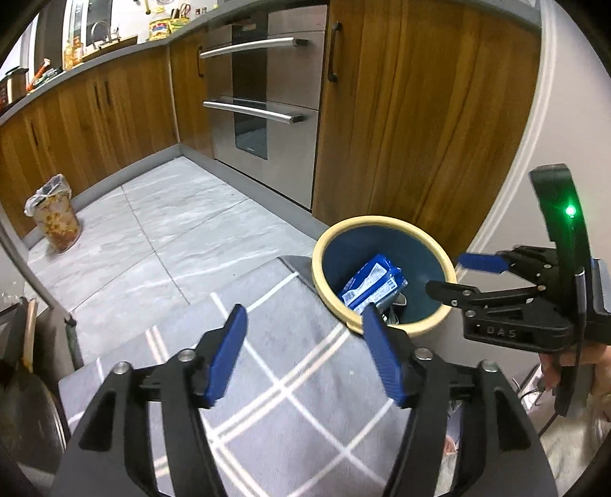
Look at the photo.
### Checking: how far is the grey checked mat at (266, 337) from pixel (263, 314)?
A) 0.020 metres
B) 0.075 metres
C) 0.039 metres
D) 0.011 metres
C

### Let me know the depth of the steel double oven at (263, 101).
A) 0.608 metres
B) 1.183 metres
A

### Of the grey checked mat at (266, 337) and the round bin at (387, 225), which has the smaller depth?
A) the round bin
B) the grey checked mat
B

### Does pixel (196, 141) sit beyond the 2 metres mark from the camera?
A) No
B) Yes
A

